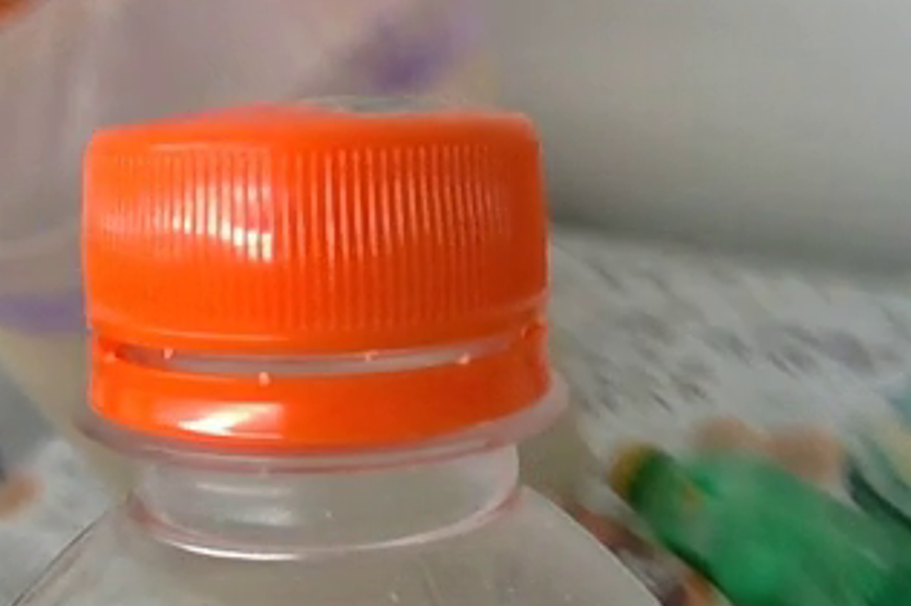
**Question:** Scanning sideways across the image, starting from which edge, left or right, would the orange cap seen at x=318, y=281 turn up later?
**Answer:** right

**Question:** Pick the item nearer the photo's left edge: the green bottle seen at x=831, y=578 or the orange cap seen at x=318, y=281?
**Answer:** the orange cap

**Question:** After a quarter turn clockwise of the image, which of the orange cap seen at x=318, y=281 or the green bottle seen at x=831, y=578 lies closer to the left edge?
**Answer:** the green bottle

**Question:** If only the left half of the picture were kept, would the green bottle seen at x=831, y=578 be cropped out?
**Answer:** yes

**Question:** Sweeping a ruler's edge top-to-bottom across the picture, which object does it meet first, the green bottle seen at x=831, y=578 or the orange cap seen at x=318, y=281?
**Answer:** the orange cap

**Question:** If the green bottle seen at x=831, y=578 and the orange cap seen at x=318, y=281 were towed in a line straight toward the camera, would the green bottle seen at x=831, y=578 be in front?
**Answer:** no

